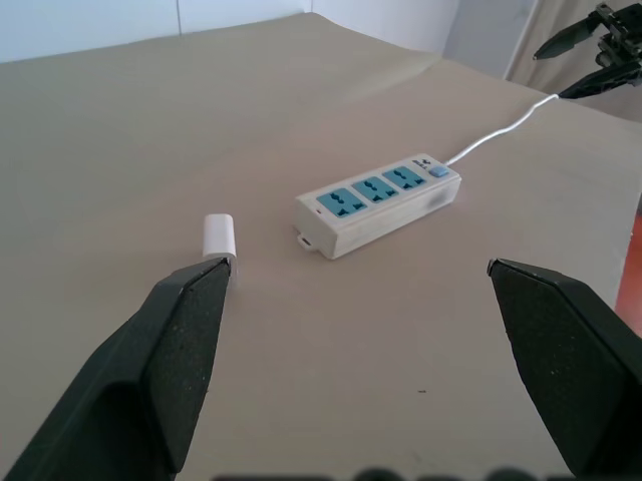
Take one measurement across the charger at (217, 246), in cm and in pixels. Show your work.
True span ≈ 2.4 cm
Edge pixels: (203, 246), (236, 246)
Span in the image = 236 − 203 = 33 px
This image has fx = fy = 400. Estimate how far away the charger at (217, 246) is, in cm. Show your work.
Distance = focal length × true span ÷ span in the image = 400 × 2.4 ÷ 33 = 29.1 cm
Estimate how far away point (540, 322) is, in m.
0.081
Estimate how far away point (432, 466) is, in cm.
22.6
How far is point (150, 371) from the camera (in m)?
0.061
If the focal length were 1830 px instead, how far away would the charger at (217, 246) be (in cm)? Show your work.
Distance = focal length × true span ÷ span in the image = 1830 × 2.4 ÷ 33 = 133.1 cm
